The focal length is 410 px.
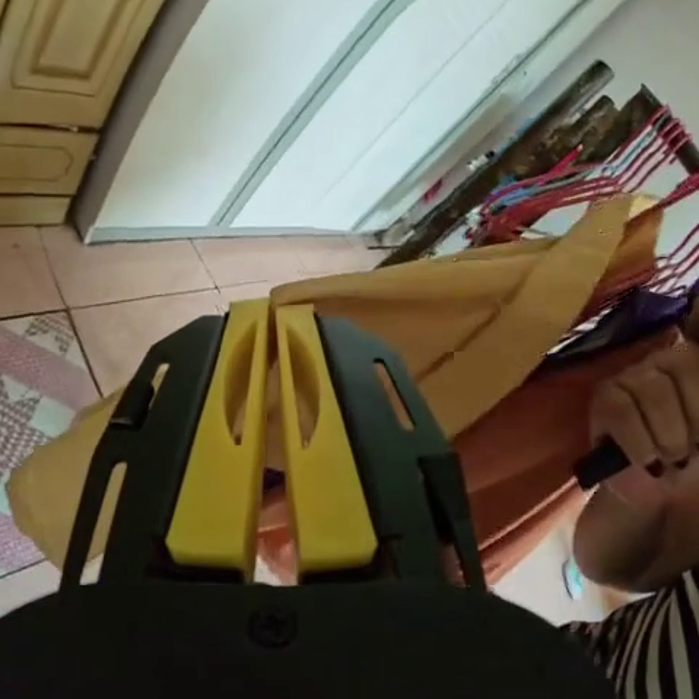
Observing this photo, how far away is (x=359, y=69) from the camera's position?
1198 millimetres

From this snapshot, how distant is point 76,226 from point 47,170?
0.307 meters

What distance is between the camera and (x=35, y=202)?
39.59 inches

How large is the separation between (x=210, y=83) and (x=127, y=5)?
0.323 metres

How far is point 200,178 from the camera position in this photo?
1286 millimetres

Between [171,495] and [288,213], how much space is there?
6.344 feet

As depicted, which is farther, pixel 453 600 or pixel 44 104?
pixel 44 104

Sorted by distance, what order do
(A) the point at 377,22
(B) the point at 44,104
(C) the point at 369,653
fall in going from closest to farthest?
1. (C) the point at 369,653
2. (B) the point at 44,104
3. (A) the point at 377,22

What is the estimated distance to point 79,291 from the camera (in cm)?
112.2

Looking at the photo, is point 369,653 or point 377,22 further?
point 377,22

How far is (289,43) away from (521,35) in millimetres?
1199

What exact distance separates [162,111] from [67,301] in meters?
0.653

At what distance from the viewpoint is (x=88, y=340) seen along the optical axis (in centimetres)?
107.4

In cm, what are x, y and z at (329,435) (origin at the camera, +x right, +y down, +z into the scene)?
(-0.4, 1.8, 8.5)

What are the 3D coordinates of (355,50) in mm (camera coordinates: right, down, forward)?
(54, -942, 1103)

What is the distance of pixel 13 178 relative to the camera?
86.8 centimetres

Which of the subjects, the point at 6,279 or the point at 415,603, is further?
the point at 6,279

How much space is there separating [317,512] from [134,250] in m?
1.585

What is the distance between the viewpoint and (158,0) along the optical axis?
682 millimetres

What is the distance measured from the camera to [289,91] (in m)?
1.129

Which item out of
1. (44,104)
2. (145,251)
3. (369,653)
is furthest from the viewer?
(145,251)

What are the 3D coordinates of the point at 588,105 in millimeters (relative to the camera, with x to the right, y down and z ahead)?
(360, -334, 481)

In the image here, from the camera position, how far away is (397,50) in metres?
1.199
